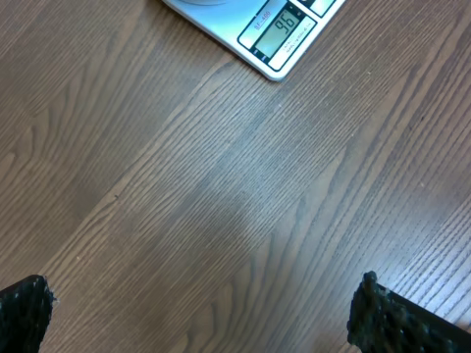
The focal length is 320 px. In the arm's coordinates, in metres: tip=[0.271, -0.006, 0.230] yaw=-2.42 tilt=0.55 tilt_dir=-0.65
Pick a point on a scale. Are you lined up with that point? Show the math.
Scale: at (268, 29)
Going straight down, the gripper lands at: (230, 229)
Gap right in the picture ≈ 0.038 m
Gap up in the picture ≈ 0.207 m
Picture right, in the arm's axes = (cos(yaw), sin(yaw)) = (cos(-2.42), sin(-2.42)) = (-0.751, -0.661)
Picture up, in the arm's axes = (-sin(yaw), cos(yaw)) = (0.661, -0.751)
Move = gap right * picture right + gap up * picture up = 0.038 * (-0.751, -0.661) + 0.207 * (0.661, -0.751) = (0.108, -0.181) m
Goal = tip + move = (0.271, -0.006) + (0.108, -0.181) = (0.379, -0.187) m
Length of the move = sqrt(0.108^2 + (-0.181)^2) = 0.211 m
Lined up (within 0.02 m)? 0.211 >= 0.02, so no
